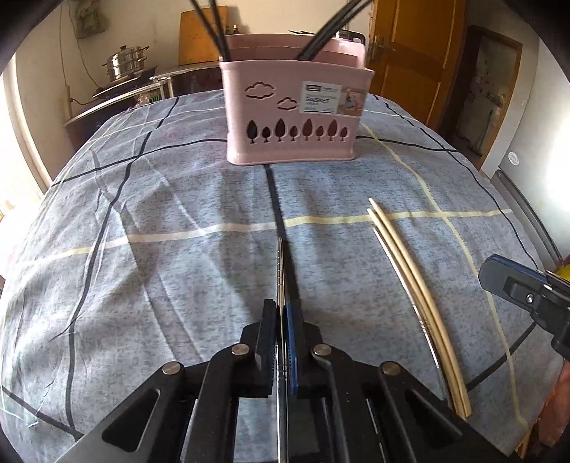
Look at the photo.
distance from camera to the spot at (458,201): 208 mm
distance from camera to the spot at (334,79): 169 mm
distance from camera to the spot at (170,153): 234 mm
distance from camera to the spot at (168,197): 180 mm
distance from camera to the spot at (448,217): 188 mm
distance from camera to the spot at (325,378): 64 mm
